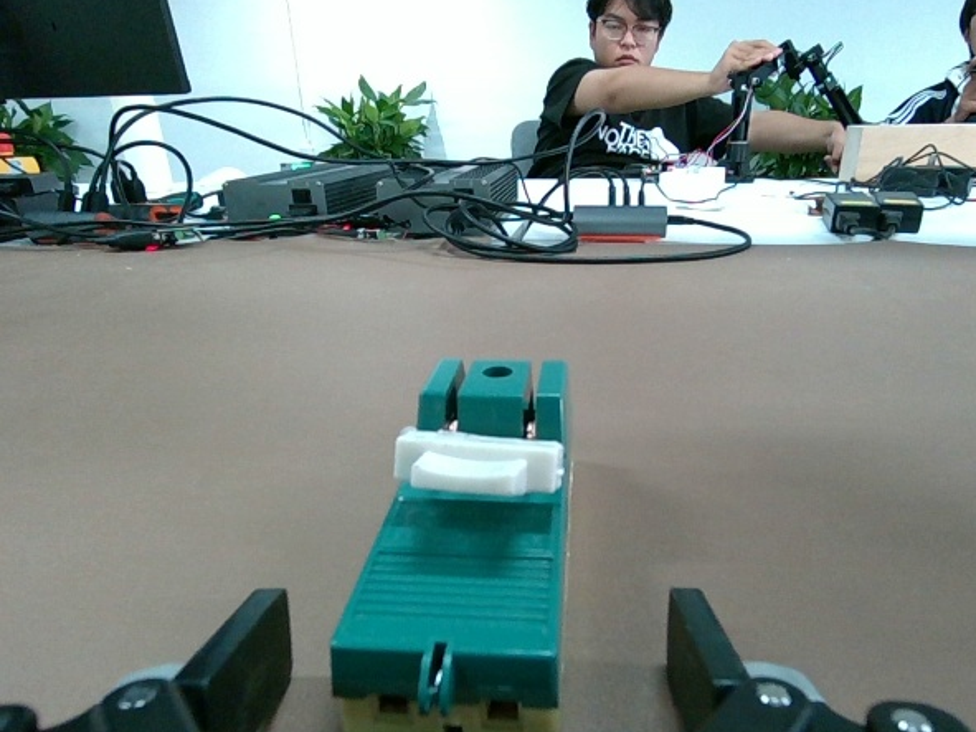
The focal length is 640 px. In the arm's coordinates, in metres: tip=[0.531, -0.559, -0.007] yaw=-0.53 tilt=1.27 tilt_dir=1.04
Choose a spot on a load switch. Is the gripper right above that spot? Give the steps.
Load switch: pixel (464, 575)
Going straight down, the gripper lands at: (492, 626)
Offset right in the image: about -0.003 m
Offset up in the image: about -0.018 m, after correcting for the viewing angle (in raw pixels, the point is above the landing spot)
Image right, in the arm's axes = (cos(yaw), sin(yaw)) = (cos(-0.53), sin(-0.53)) = (0.863, -0.506)
Image up, in the arm's axes = (-sin(yaw), cos(yaw)) = (0.506, 0.863)
Move = offset right * image right + offset up * image up = -0.003 * (0.863, -0.506) + (-0.018) * (0.506, 0.863) = (-0.012, -0.014) m
Goal = tip + move = (0.531, -0.559) + (-0.012, -0.014) = (0.519, -0.573) m
Distance to move = sqrt((-0.012)^2 + (-0.014)^2) = 0.018 m
Lined up (within 0.02 m)? 0.018 < 0.02, so yes
